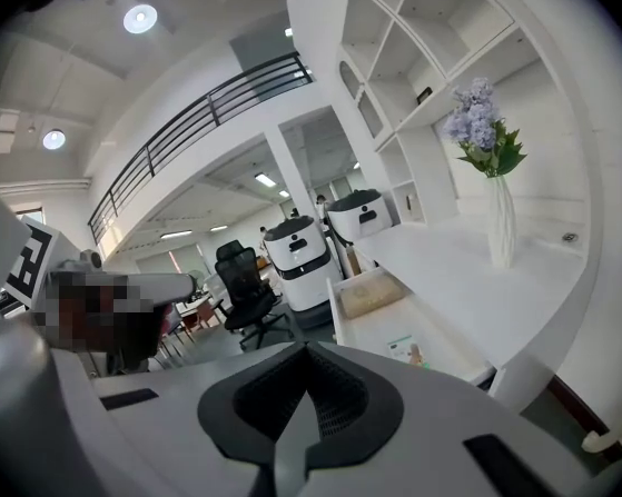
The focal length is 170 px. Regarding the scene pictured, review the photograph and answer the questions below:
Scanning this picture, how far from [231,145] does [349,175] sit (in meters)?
3.530

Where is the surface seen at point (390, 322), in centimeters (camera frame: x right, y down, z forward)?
(24.7, 23.0, 46.8)

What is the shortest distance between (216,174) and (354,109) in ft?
9.488

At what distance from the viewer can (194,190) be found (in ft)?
9.750

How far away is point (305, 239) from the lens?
149.4 cm

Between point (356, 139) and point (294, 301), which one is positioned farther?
point (356, 139)

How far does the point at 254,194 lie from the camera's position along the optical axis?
14.421ft

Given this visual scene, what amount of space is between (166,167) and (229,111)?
4.362 ft

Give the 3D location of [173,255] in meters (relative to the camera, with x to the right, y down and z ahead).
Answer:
(-4.521, 0.155, 4.651)

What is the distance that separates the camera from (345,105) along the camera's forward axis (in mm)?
1525

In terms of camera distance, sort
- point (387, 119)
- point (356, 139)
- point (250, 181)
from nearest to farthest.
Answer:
point (387, 119)
point (356, 139)
point (250, 181)

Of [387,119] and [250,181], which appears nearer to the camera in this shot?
[387,119]

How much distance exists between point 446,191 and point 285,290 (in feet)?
4.899

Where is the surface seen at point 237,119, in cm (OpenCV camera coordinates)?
(-101.8, -182.1, 196.5)

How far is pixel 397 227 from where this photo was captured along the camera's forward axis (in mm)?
1012

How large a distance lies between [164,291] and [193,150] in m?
2.943

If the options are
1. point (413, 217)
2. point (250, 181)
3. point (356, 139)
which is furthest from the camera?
point (250, 181)

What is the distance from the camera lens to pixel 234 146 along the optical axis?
2036mm

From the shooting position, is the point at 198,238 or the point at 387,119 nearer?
the point at 387,119

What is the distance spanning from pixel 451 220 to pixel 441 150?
381 millimetres

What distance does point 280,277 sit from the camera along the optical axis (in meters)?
1.569

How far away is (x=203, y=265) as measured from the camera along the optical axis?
4782 millimetres

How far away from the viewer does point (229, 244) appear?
6.097 ft
